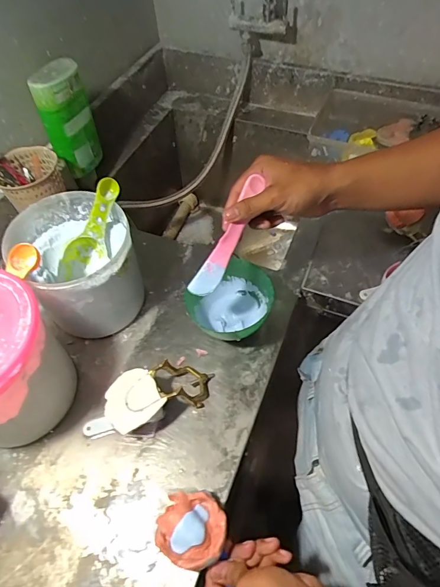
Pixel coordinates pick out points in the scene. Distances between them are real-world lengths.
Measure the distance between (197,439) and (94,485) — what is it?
0.14 metres

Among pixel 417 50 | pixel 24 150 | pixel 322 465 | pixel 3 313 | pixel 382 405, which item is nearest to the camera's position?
pixel 382 405

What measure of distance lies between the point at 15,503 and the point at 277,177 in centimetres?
49.4

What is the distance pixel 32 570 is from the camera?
0.42 m

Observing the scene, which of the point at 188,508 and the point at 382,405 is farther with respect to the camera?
the point at 188,508

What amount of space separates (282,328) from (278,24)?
2.034 ft

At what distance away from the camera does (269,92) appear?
2.888 ft

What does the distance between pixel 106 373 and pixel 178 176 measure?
667 millimetres

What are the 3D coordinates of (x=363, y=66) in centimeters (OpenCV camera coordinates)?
(30.2, -47.7, 80.5)

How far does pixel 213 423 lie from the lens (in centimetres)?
50.3

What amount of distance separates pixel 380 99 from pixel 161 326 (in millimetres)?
656

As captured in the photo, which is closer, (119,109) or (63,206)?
(63,206)

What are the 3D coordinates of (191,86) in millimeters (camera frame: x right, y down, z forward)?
(-69, -511, 943)

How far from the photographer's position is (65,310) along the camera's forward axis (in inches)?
19.77

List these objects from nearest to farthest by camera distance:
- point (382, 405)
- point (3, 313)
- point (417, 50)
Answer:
1. point (382, 405)
2. point (3, 313)
3. point (417, 50)

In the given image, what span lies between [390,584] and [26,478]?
41.3 cm

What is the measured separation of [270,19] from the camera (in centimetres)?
76.6

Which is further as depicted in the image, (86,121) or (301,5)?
(301,5)

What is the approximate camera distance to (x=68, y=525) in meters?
0.44

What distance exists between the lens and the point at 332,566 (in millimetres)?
480

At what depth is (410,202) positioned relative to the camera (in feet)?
1.43

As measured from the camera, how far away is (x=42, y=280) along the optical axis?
0.52 meters

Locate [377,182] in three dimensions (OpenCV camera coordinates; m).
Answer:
(0.175, -0.123, 0.425)
